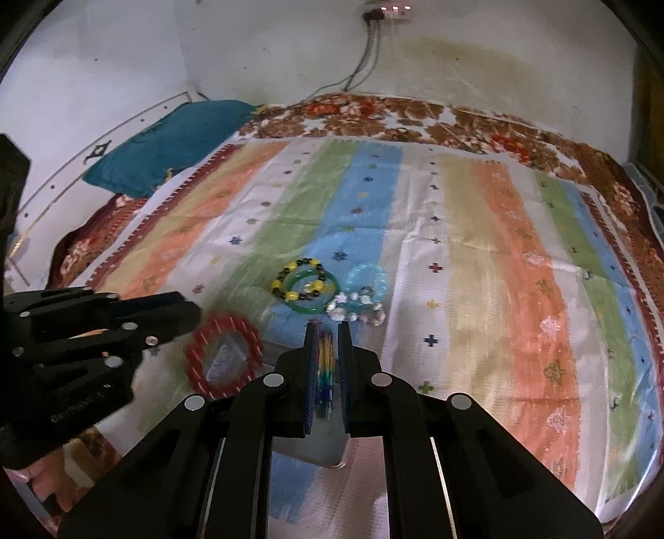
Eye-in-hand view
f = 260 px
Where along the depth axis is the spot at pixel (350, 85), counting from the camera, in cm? The depth is 79.2 centimetres.
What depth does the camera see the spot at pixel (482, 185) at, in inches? Maybe 19.2 inches.
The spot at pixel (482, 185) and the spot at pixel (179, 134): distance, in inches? Just about 36.1 inches.
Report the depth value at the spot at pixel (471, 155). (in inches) Its depth is about 23.3 inches.
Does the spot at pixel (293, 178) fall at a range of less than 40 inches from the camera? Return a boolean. True
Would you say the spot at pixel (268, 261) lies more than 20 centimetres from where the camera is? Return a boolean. True
